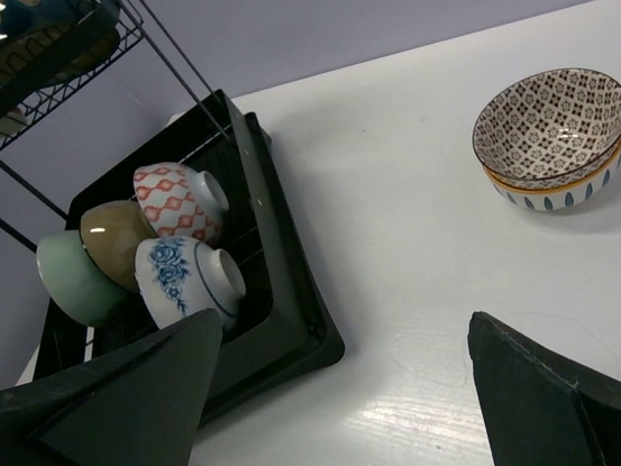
If the brown bowl seen at (115, 227) were slid sideways to the farther side edge of the photo, which edge would it reach, left or right?
=> right
For the brown bowl seen at (115, 227) to come early in a sideways sweep across the picture, which side should the sweep start on, right or left?
=> left
